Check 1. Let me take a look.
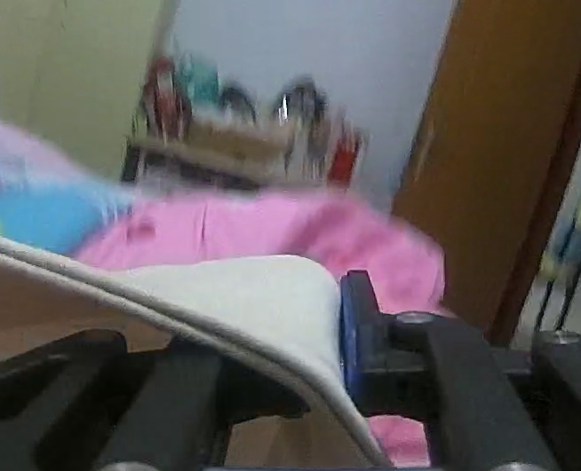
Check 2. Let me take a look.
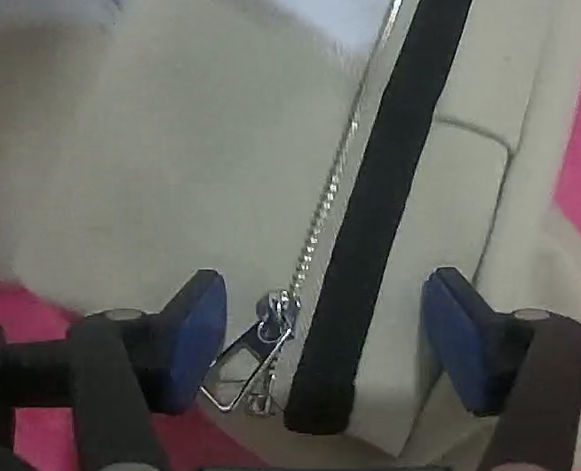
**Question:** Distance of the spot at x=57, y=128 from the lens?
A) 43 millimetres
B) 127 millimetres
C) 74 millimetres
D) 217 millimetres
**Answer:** D)

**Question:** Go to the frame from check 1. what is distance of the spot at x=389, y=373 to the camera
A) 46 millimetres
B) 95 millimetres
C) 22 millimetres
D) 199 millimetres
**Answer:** B)

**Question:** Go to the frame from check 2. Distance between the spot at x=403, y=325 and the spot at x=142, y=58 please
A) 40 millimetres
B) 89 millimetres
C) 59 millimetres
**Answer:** B)

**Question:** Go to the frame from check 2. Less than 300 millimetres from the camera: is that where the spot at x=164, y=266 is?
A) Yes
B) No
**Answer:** A)

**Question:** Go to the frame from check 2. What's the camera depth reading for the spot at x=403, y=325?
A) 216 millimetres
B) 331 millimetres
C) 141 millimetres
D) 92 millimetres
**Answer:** C)

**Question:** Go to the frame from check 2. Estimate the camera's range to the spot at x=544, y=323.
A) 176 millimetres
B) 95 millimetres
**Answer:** B)

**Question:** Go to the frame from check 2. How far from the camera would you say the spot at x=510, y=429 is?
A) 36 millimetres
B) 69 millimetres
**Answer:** B)

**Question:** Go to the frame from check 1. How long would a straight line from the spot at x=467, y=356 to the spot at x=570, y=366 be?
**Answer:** 15 millimetres

